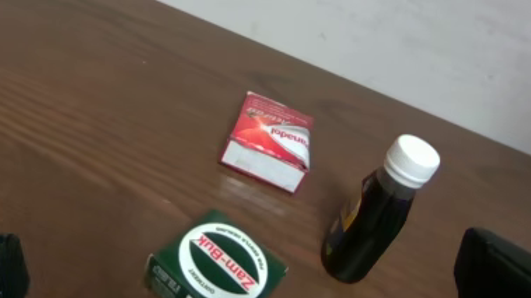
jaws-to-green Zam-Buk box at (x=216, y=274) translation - 8 mm to the left / 134 mm down / 115 mm forward.
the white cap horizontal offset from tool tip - 111 mm to the right.
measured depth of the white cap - 277 mm.
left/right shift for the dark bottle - 91 mm to the right.
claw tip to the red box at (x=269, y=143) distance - 279 mm.
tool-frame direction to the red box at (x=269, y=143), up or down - Down.
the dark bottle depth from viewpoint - 297 mm.
